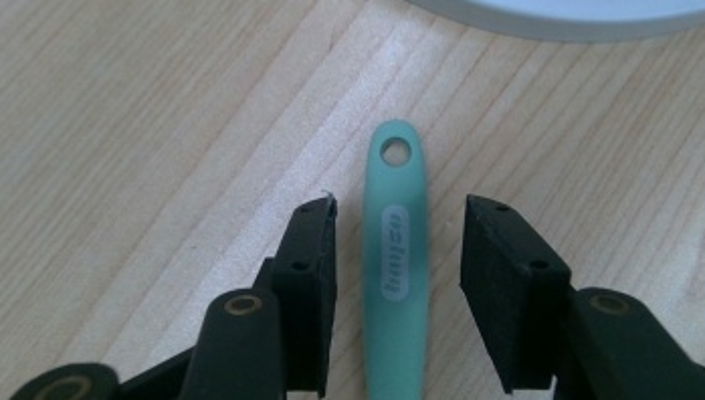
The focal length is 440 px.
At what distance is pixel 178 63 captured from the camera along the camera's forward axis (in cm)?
12.6

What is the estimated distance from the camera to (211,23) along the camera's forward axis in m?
0.126

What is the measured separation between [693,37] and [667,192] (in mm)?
43

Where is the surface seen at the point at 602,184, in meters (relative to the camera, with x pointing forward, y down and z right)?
(0.120, -0.004, 0.069)

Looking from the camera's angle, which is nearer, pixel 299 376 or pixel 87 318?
pixel 299 376

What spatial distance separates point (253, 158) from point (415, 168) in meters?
0.046

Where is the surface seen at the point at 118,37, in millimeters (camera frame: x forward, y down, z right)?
(127, -47, -68)

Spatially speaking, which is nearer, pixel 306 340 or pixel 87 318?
pixel 306 340

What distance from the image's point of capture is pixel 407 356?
0.116m

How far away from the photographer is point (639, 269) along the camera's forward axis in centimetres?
11.9

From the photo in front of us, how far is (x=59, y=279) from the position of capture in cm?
12.7

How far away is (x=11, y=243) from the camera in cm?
12.8

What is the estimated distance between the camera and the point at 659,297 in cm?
11.9

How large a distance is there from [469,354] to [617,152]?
0.228 feet

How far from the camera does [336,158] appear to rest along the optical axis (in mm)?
124

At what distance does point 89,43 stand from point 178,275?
2.83 inches

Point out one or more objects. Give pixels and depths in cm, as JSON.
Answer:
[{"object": "bench", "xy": [110, 118], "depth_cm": 12.7}, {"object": "teal handle", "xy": [396, 269], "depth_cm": 11.6}]
